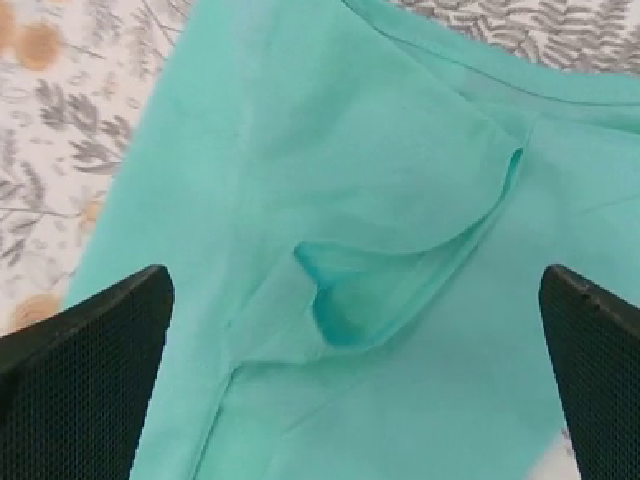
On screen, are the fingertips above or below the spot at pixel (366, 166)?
below

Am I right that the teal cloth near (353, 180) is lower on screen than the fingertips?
no

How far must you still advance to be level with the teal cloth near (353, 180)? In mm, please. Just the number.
126

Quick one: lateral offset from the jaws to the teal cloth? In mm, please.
2 to the left

